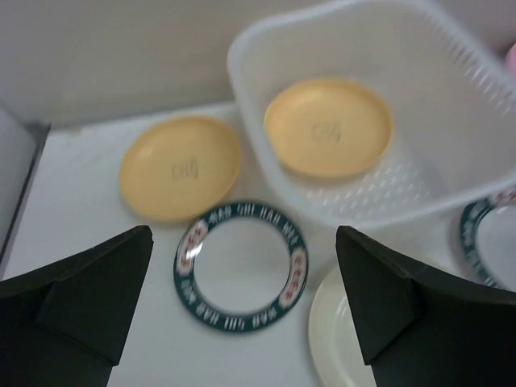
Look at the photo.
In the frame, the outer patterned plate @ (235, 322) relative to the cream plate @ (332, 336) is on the left.
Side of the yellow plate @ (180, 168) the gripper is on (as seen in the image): right
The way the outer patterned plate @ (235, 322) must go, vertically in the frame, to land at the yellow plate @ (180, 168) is up.
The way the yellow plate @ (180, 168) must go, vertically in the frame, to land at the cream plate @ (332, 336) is down.
